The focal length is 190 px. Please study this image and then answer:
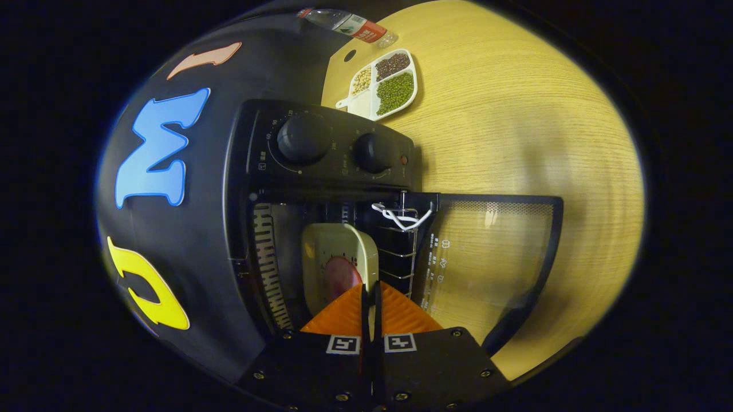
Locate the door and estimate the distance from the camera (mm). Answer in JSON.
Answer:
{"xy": [487, 252], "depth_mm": 154}

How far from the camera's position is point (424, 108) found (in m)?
0.192

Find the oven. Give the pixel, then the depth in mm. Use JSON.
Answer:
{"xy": [320, 172], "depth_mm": 126}

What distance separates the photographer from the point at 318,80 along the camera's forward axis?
397 millimetres

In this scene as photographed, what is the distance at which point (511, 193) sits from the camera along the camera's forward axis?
0.132 m

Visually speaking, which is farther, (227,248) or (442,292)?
(442,292)

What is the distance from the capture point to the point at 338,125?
131 millimetres

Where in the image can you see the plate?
[335,257]

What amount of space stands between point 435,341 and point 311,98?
57.2 cm

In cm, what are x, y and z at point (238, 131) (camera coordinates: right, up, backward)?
(-8.1, 5.6, -8.3)

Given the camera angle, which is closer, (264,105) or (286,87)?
(264,105)

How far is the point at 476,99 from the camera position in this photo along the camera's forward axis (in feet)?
0.450

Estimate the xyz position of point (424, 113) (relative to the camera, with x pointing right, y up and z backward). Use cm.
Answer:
(7.2, 14.0, -19.4)

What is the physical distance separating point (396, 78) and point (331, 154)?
19.9 cm

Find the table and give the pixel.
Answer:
(516, 131)

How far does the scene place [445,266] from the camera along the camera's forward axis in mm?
193

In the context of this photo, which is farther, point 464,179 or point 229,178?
point 464,179

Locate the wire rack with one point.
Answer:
[401, 252]

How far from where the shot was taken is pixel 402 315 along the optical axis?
89 millimetres

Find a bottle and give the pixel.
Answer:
(349,24)

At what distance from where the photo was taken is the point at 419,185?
21.8cm

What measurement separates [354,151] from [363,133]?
0.024m

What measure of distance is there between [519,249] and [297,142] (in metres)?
0.210
